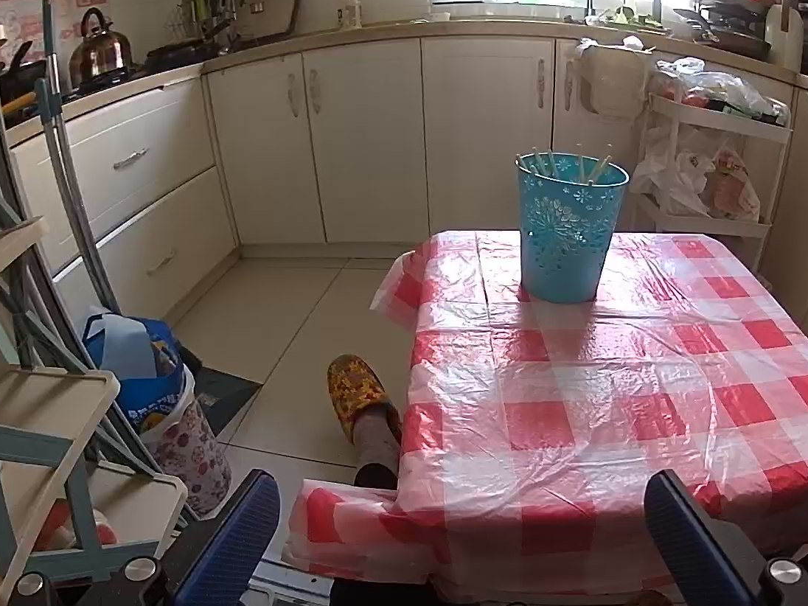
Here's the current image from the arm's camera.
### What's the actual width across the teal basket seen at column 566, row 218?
0.110 m wide.

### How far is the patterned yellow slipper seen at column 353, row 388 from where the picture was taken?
Around 0.910 m.

